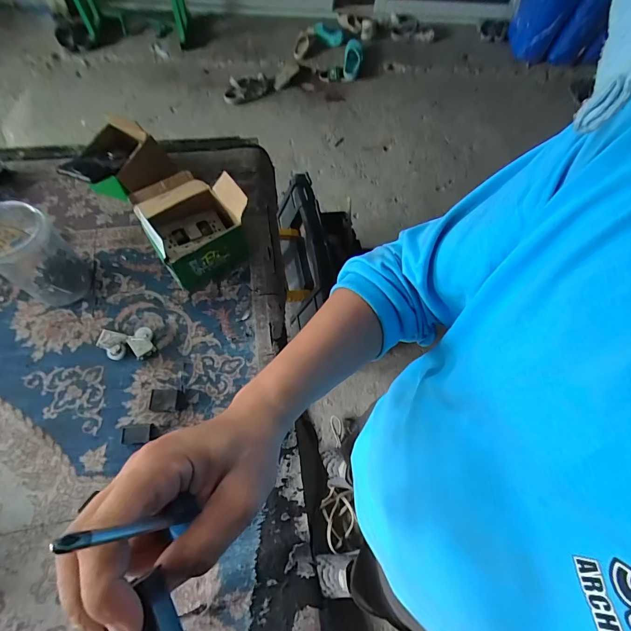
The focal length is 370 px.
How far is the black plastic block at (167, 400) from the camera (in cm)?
58.1
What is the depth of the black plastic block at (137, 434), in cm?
56.0
